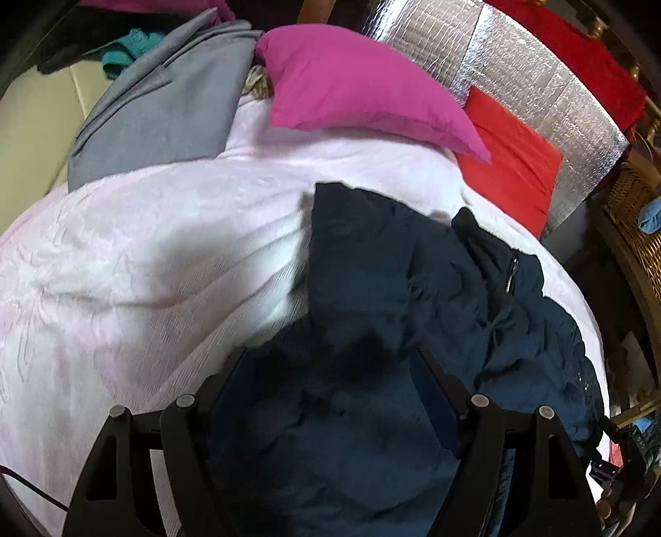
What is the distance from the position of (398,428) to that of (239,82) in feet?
1.560

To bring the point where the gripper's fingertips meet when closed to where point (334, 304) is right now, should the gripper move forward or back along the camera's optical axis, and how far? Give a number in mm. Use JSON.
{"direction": "forward", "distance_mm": 24}

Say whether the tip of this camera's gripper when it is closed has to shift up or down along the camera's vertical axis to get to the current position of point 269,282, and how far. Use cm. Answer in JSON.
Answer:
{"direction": "up", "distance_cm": 3.6}

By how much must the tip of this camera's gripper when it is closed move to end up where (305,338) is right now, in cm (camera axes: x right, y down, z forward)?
(-1.5, -0.2, 1.8)

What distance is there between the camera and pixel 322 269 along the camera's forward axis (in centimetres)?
16.6

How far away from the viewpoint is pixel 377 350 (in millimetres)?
152

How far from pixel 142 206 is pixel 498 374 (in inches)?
14.32

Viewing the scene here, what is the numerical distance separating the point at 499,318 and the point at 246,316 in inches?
8.18

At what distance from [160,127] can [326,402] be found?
378mm

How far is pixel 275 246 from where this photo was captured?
21.0cm

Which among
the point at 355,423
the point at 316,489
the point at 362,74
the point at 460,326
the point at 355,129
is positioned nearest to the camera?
the point at 316,489

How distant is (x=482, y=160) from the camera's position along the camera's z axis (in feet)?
1.197

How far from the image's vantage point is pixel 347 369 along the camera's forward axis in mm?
156

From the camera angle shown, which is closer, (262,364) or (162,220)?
(262,364)

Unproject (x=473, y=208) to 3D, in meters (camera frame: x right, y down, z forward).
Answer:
(0.291, -0.152, 0.440)

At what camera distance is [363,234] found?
0.637 ft

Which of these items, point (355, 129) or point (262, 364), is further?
point (355, 129)

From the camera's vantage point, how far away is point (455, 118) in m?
0.299

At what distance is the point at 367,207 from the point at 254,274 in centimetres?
11.4

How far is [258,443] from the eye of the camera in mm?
119

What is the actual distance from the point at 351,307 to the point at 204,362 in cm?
9.8

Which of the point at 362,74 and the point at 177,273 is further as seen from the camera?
the point at 362,74

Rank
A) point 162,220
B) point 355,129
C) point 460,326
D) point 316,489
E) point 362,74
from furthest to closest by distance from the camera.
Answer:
point 355,129
point 362,74
point 162,220
point 460,326
point 316,489

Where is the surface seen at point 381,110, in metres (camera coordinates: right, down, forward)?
(0.063, -0.214, 0.257)

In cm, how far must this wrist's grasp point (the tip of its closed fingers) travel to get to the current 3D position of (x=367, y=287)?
5.3

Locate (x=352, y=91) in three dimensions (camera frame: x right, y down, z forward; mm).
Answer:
(26, -226, 234)

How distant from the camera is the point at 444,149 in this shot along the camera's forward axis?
41.2 cm
